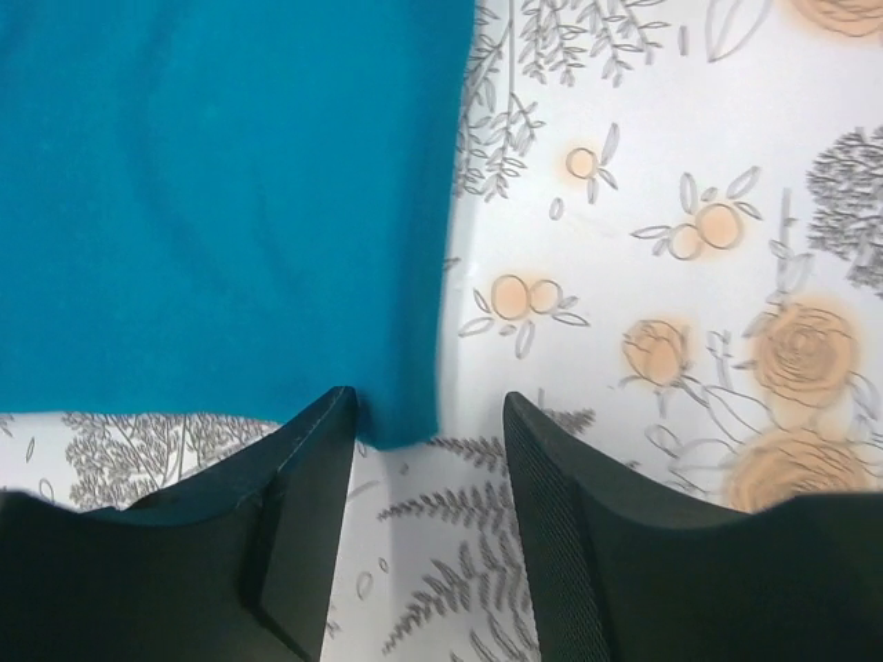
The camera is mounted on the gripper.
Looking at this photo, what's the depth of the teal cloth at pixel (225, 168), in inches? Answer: around 6.5 inches
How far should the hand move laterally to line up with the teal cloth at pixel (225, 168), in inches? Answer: left 2.4 inches
